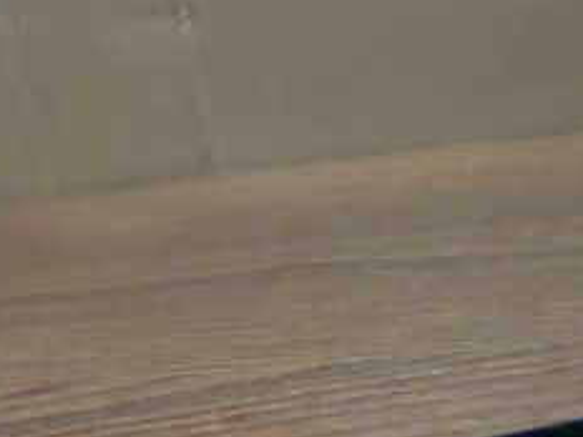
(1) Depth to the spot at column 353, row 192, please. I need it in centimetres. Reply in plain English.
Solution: Looks like 59.0 centimetres.
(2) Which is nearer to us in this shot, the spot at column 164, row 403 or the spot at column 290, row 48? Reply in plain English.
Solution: The spot at column 164, row 403 is nearer the lens.
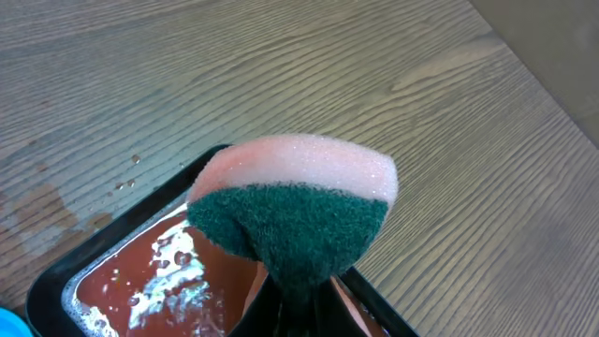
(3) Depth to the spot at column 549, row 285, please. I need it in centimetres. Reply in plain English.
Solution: Looks like 35.4 centimetres.
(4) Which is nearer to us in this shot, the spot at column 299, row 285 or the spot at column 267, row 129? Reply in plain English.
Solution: The spot at column 299, row 285 is nearer the lens.
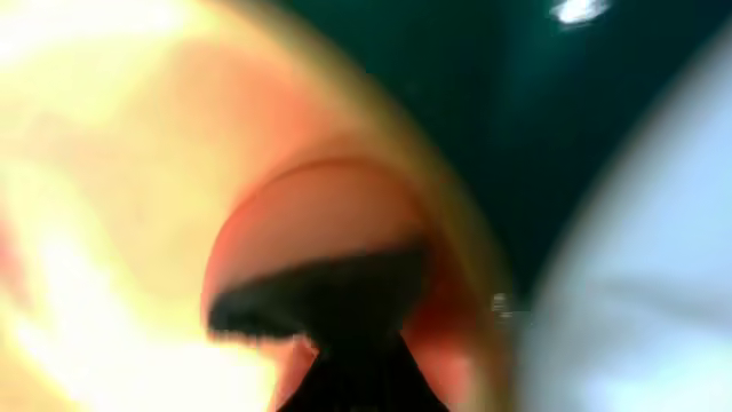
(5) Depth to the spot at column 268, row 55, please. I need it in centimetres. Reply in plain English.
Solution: Looks like 7.7 centimetres.
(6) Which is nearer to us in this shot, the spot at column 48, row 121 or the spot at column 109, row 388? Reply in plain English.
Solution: The spot at column 48, row 121 is nearer the lens.
